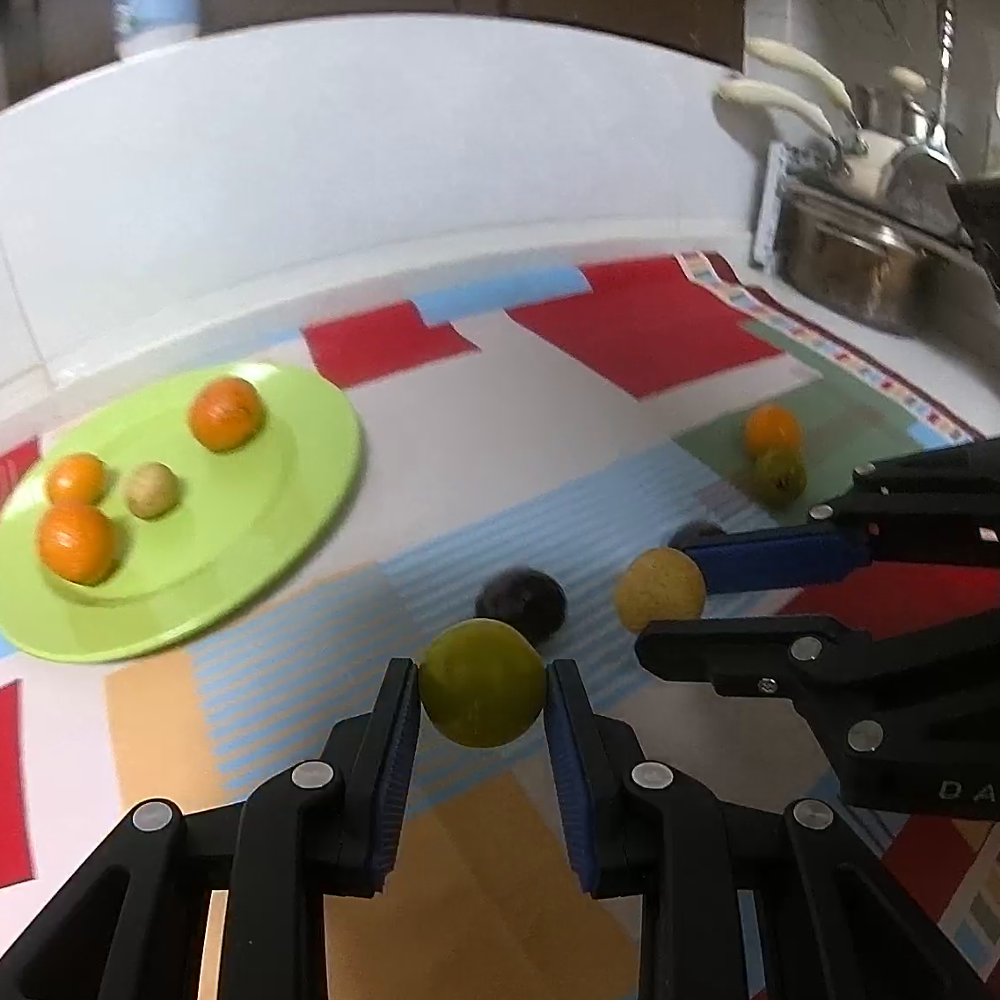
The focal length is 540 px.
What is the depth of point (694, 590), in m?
0.14
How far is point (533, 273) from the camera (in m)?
0.41
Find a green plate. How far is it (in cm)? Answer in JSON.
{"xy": [255, 506], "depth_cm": 23.3}
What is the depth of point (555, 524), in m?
0.23
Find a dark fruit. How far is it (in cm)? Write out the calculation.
Position in the image: (523, 597)
Endpoints: (487, 583), (564, 621)
Apparent size = √((564 − 487)² + (621 − 583)²) = 86 px
Real size ≈ 2.9 cm
Distance from the camera = focal length × real size ÷ apparent size = 540 × 2.9 ÷ 86 = 18.2 cm
